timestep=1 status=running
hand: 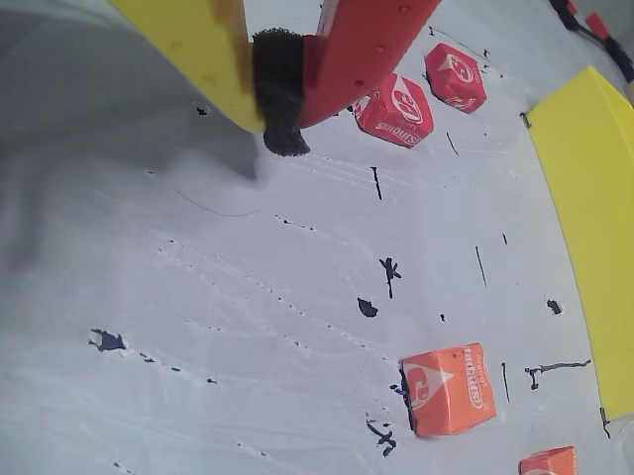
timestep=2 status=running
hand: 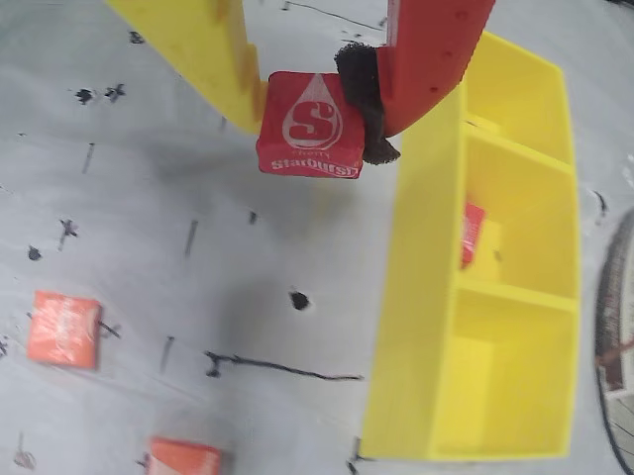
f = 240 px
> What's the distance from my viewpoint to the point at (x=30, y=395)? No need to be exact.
14 cm
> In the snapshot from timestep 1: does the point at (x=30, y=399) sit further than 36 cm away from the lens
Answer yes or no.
no
